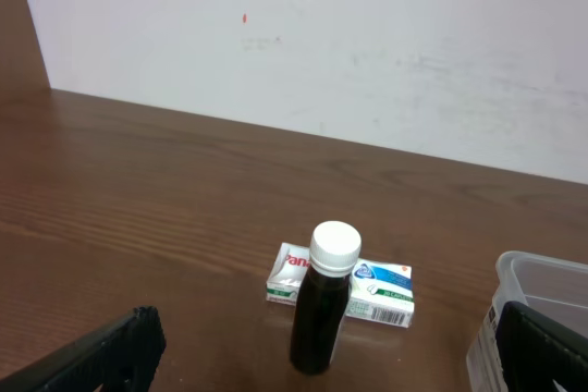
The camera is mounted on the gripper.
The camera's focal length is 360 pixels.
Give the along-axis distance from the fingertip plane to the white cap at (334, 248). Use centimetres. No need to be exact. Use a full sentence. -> The forward offset of the white cap at (334, 248) from the gripper's fingertips along the gripper's pointing direction is 10 cm.
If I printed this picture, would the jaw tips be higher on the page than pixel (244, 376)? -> Yes.
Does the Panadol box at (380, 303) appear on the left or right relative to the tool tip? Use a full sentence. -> To reach the Panadol box at (380, 303), the hand has to go right.
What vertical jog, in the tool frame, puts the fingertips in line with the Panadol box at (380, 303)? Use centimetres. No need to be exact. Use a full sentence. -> The up/down move of the end effector in its own frame that lines it up with the Panadol box at (380, 303) is 13 cm down.
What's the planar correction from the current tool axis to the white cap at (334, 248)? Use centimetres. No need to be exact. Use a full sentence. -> Aligning the claw with the white cap at (334, 248) in the gripper frame takes 1 cm right and 4 cm down.
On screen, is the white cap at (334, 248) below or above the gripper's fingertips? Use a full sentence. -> The white cap at (334, 248) appears above the gripper's fingertips in the image.
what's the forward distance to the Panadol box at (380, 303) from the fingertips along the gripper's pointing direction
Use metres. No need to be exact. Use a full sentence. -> Along the tool axis, the Panadol box at (380, 303) sits beyond the tool tip by 0.14 m.
